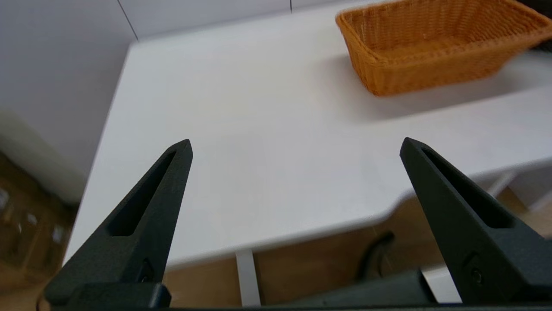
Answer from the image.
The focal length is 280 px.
[INFO] distance the surface at (143, 27) to the surface at (274, 178): 21.5 inches
[INFO] the surface at (522, 277) → the surface at (69, 252) length: 16.7 inches
[INFO] the surface at (522, 277) distance to camera: 2.4 inches
[INFO] the surface at (268, 293) camera depth: 40.6 inches
[INFO] nearer item, the surface at (274, 178) vs the surface at (224, 272): The surface at (274, 178)
[INFO] the surface at (184, 23) range from camera: 26.8 inches
[INFO] Distance (the surface at (268, 293), the surface at (184, 23)): 36.3 inches
